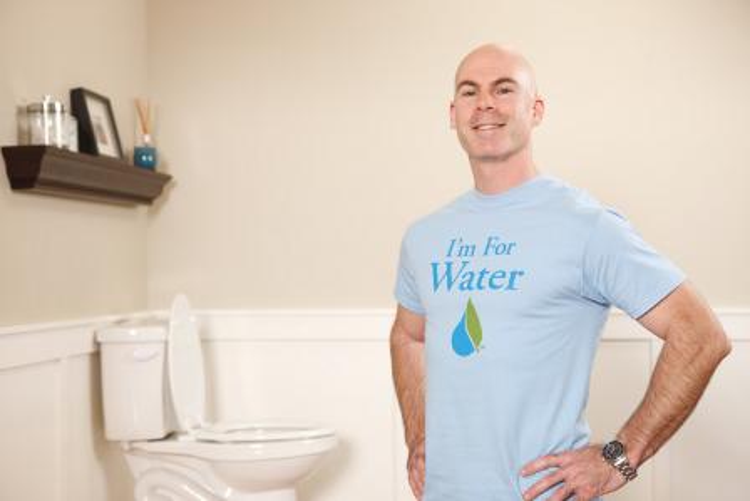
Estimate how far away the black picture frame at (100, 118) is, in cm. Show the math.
Edges: (85, 87), (102, 155)
Real size ≈ 22.7 cm
Size in the image = √((102 − 85)² + (155 − 87)²) = 70 px
Focal length ≈ 930 px
Distance from the camera = focal length × real size ÷ size in the image = 930 × 22.7 ÷ 70 = 301.6 cm
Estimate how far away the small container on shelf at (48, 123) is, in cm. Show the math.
Edges: (50, 96), (50, 146)
Real size ≈ 14.1 cm
Size in the image = 146 − 96 = 50 px
Distance from the camera = focal length × real size ÷ size in the image = 930 × 14.1 ÷ 50 = 262.3 cm
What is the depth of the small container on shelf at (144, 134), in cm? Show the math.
Edges: (145, 101), (145, 168)
Real size ≈ 24.3 cm
Size in the image = 168 − 101 = 67 px
Distance from the camera = focal length × real size ÷ size in the image = 930 × 24.3 ÷ 67 = 337.3 cm
